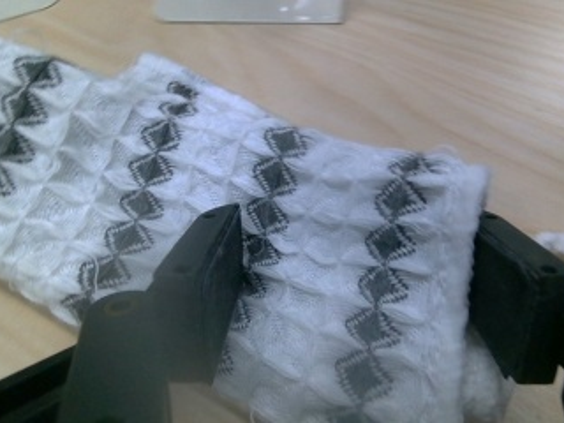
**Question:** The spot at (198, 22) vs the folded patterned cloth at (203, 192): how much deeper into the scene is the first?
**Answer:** ~7.4 centimeters

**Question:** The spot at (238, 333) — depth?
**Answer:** ~8.1 centimeters

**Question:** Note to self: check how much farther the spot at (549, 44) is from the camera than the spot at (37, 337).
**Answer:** ~3.1 centimeters

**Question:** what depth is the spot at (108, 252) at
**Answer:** ~9.1 centimeters

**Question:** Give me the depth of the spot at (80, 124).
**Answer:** ~10.0 centimeters

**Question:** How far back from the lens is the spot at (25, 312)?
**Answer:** ~11.9 centimeters

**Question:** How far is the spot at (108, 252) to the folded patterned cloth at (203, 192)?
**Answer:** ~2.6 centimeters

